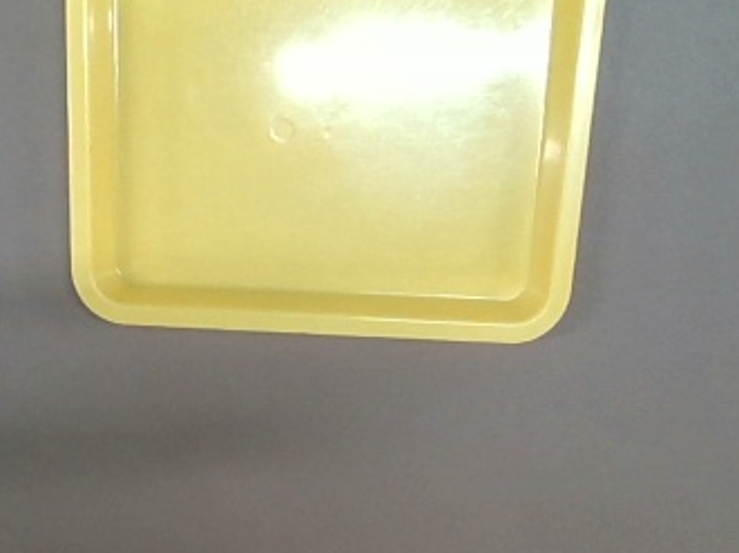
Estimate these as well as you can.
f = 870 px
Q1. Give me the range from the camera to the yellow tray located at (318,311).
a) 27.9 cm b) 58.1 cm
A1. b) 58.1 cm

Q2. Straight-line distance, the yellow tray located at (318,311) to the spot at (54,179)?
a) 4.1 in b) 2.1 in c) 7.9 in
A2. c) 7.9 in

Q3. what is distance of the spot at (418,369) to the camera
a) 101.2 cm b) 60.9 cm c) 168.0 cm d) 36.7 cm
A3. b) 60.9 cm

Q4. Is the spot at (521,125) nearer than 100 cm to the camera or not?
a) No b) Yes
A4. b) Yes

